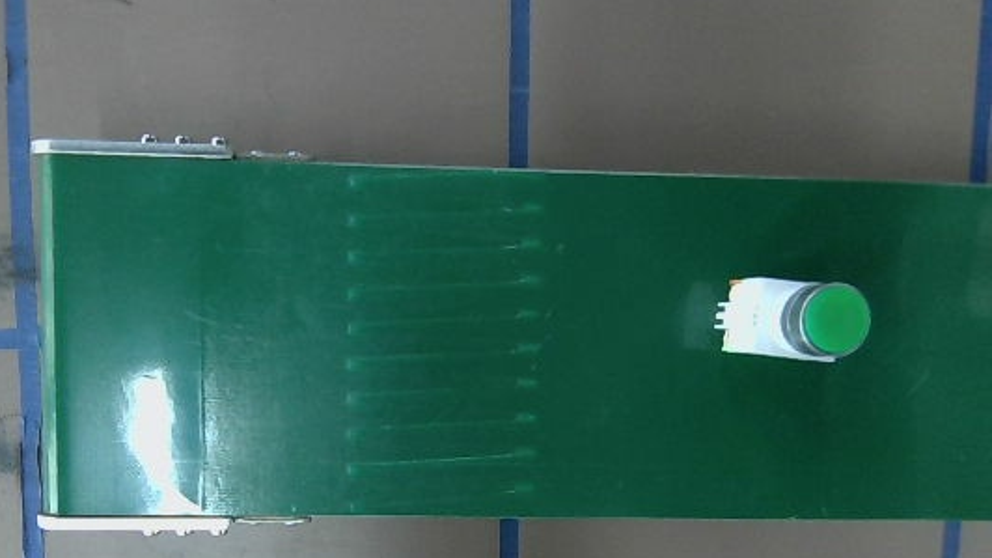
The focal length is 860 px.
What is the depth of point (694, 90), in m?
0.435
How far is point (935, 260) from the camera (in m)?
0.382
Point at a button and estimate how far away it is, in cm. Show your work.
Location: (799, 318)
Endpoints: (717, 316), (870, 325)
Apparent size = sqrt((870 - 717)**2 + (325 - 316)**2) = 153 px
Physical size ~ 6.3 cm
Distance = focal length * physical size / apparent size = 860 * 6.3 / 153 = 35.4 cm
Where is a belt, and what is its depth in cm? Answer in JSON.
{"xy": [360, 329], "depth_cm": 36.6}
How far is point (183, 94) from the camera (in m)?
0.419
